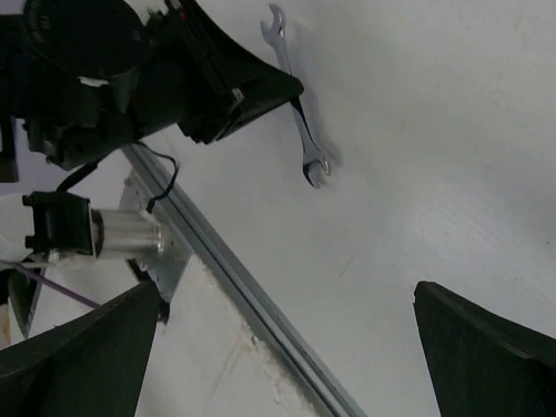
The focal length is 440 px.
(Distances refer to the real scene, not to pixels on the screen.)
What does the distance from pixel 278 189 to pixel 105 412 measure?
1.127 feet

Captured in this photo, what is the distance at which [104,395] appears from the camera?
10.2 cm

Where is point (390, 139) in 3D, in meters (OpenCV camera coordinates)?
(0.090, -0.055, 0.348)

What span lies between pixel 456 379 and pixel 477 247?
209 mm

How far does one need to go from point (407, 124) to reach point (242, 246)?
0.727 ft

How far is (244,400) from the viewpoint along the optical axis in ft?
1.48

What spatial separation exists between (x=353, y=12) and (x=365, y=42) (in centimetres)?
3.3

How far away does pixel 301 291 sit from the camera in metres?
0.41

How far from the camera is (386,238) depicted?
13.61 inches

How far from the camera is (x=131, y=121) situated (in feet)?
0.96

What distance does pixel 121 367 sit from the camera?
0.11m

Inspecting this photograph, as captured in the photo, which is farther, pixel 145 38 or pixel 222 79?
pixel 222 79

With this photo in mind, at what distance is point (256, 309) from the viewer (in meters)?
0.45

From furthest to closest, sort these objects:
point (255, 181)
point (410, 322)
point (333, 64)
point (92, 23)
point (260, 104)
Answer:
point (255, 181) → point (333, 64) → point (260, 104) → point (410, 322) → point (92, 23)

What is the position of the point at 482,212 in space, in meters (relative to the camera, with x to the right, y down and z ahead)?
(0.140, 0.003, 0.293)

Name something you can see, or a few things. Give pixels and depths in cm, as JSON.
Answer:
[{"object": "wrench", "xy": [296, 109], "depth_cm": 40.5}]

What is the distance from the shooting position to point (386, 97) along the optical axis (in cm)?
35.2

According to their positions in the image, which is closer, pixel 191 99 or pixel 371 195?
pixel 191 99
